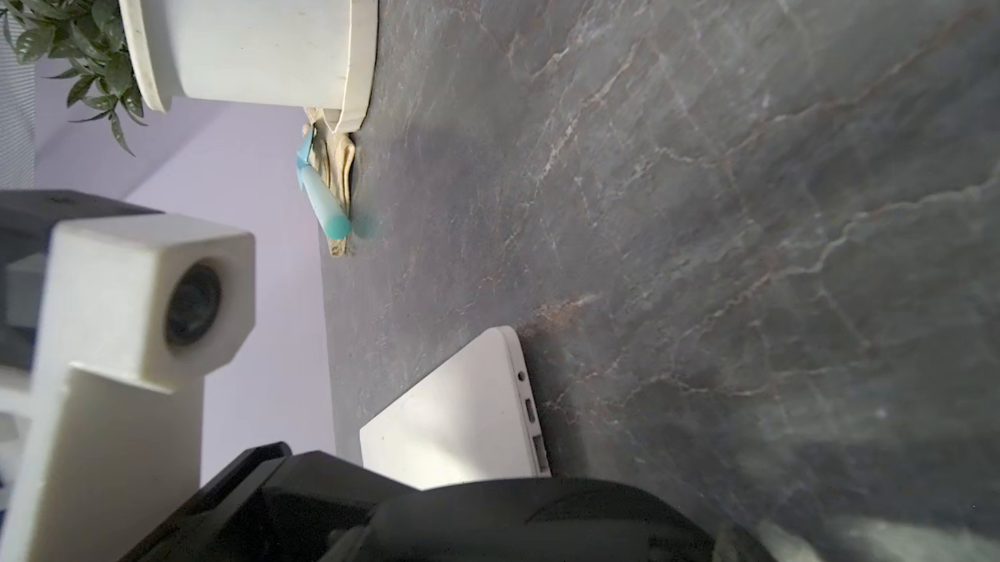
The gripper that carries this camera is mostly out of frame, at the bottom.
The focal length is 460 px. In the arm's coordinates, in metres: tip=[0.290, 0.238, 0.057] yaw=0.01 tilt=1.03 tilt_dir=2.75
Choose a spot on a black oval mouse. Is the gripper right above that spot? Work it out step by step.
Black oval mouse: at (559, 535)
Going straight down, the gripper lands at: (547, 556)
Gap right in the picture ≈ 0.001 m
Gap up in the picture ≈ 0.004 m
Picture right, in the arm's axes = (cos(yaw), sin(yaw)) = (cos(0.01), sin(0.01)) = (1.000, 0.010)
Picture up, in the arm's axes = (-sin(yaw), cos(yaw)) = (-0.010, 1.000)
Move = gap right × picture right + gap up × picture up = 0.001 × (1.000, 0.010) + 0.004 × (-0.010, 1.000) = (0.001, 0.004) m
New position = tip + move = (0.290, 0.238) + (0.001, 0.004) = (0.291, 0.242) m
Length of the move = √(0.001² + 0.004²) = 0.004 m
Lined up (within 0.02 m)? 0.004 < 0.02, so yes
